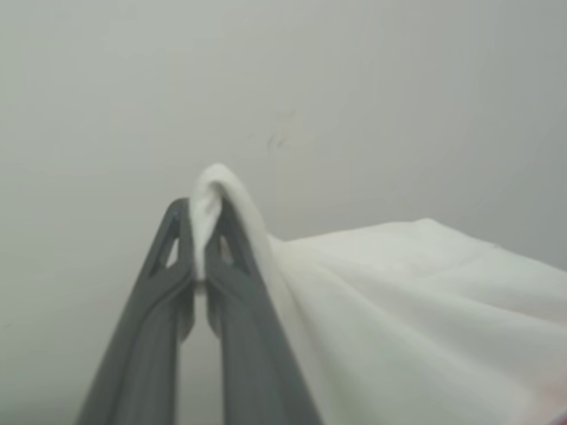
Question: What's the distance from my viewpoint to the surface at (265, 81)? [cm] Reply in plain English.
Answer: The surface at (265, 81) appears at a camera distance of 44.2 cm.

Question: Distance between the surface at (265, 81) and the surface at (310, 204) please
[cm] Reply in plain English.
Answer: The surface at (265, 81) and the surface at (310, 204) sit about 15.1 cm from each other.

Question: What's the spatial distance between the surface at (252, 90) and the surface at (213, 142)? [cm] Reply in plain English.
Answer: The surface at (252, 90) and the surface at (213, 142) sit about 6.9 cm from each other.

Question: Camera-to-surface at (213, 142) range? [cm] Reply in plain English.
Answer: In this image, the depth of the surface at (213, 142) is roughly 45.3 cm.

Question: What depth would a depth sensor at the camera report for the surface at (3, 359)? [cm] Reply in plain English.
Answer: The z-distance from the camera to the surface at (3, 359) is 49.6 cm.

